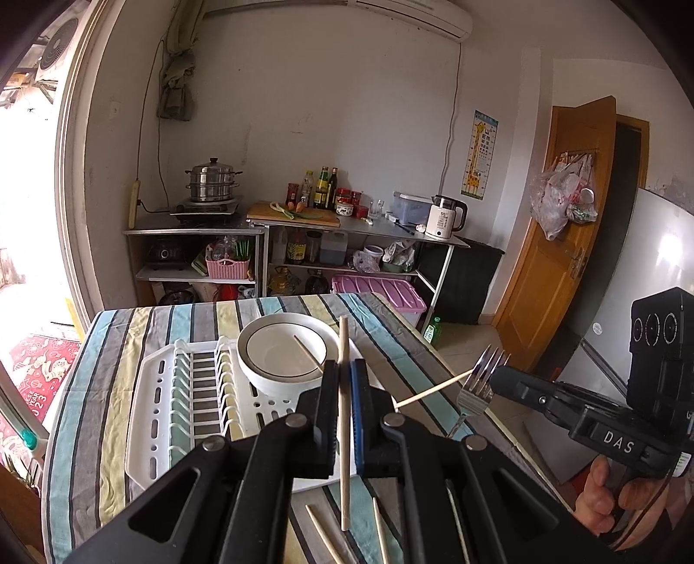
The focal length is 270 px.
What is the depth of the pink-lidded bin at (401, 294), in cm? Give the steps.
Real size ≈ 56.2 cm
Edge pixels: (342, 274), (425, 310)
Apparent size = √((425 − 342)² + (310 − 274)²) = 90 px
Depth = focal length × real size / apparent size = 270 × 56.2 / 90 = 168.6 cm
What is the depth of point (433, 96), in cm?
132.2
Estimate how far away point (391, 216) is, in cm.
160.1
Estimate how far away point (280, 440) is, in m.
0.069
